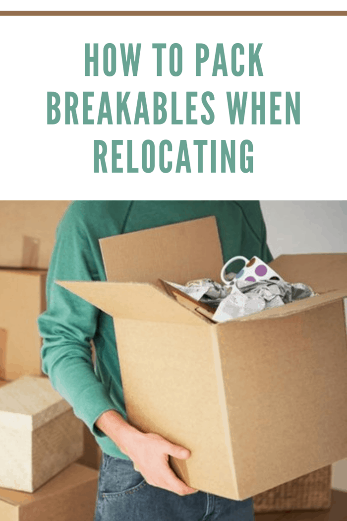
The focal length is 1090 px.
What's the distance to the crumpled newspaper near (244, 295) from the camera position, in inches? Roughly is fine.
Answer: Approximately 79 in.
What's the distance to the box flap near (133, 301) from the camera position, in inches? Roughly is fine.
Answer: Approximately 76 in.
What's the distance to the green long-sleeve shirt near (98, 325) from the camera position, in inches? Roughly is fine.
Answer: Approximately 90 in.
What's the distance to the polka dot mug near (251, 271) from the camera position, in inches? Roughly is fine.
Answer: Approximately 86 in.
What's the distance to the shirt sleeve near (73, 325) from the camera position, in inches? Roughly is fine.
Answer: Approximately 87 in.
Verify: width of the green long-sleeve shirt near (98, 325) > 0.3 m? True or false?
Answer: True.
